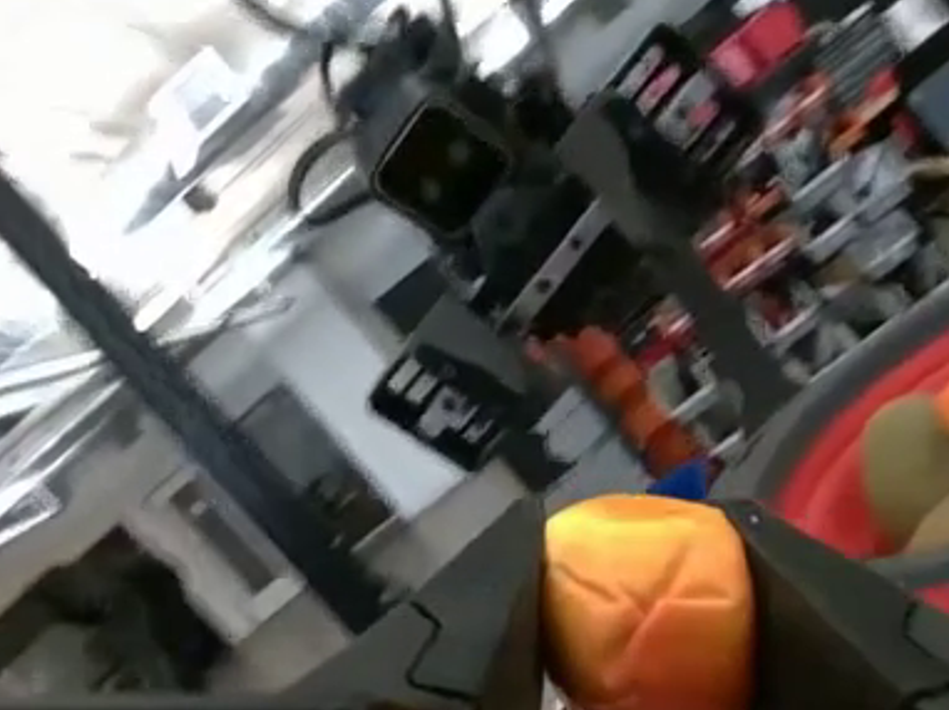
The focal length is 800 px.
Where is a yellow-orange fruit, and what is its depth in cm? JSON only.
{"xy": [649, 614], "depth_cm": 8.3}
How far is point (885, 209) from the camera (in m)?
2.021
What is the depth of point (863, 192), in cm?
203.8
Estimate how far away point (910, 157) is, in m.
2.095
